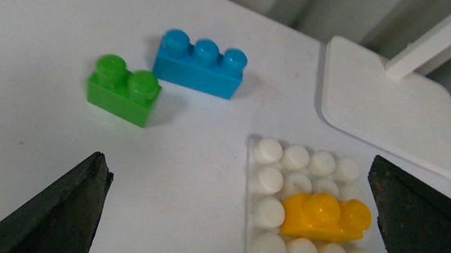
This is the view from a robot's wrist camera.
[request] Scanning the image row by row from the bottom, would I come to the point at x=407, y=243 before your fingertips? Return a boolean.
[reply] True.
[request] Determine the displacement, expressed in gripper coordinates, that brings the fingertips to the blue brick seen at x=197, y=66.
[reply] 1.7 cm left; 6.0 cm down; 22.5 cm forward.
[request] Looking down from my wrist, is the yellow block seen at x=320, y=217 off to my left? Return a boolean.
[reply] False
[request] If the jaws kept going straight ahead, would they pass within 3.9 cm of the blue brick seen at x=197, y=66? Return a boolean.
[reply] False
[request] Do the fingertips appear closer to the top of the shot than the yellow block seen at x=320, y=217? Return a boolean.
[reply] True.
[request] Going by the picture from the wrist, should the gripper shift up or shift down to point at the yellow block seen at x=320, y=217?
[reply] Down.
